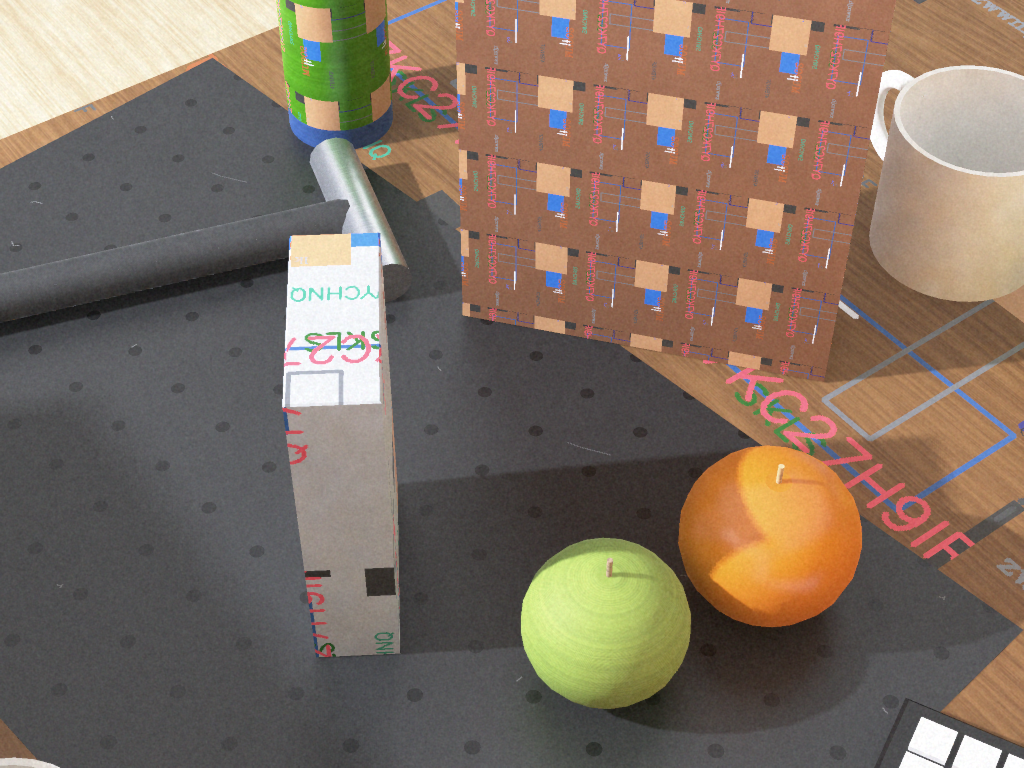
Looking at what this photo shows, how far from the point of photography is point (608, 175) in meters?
0.847

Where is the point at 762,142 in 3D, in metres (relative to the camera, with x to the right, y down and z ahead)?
(0.114, -0.110, 0.810)

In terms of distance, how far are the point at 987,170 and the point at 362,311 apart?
17.35 inches

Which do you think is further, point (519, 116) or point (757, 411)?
point (757, 411)

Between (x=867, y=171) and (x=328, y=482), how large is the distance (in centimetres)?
45.2

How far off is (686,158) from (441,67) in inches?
11.97

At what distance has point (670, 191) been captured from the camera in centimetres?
84.4

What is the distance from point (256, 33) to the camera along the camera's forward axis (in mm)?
2565

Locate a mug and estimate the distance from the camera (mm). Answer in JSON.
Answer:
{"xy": [945, 204], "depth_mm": 908}

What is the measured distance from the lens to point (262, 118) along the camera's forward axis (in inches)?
41.54

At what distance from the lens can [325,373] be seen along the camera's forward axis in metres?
0.683

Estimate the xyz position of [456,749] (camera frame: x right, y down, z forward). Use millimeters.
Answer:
(-24, 156, 760)

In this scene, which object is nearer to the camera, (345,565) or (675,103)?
(345,565)

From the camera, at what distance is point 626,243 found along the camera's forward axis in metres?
0.875

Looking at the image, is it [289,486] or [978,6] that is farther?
[978,6]

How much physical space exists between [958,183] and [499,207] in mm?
232

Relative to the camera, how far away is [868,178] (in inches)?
40.13

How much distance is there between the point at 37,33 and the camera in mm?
2564
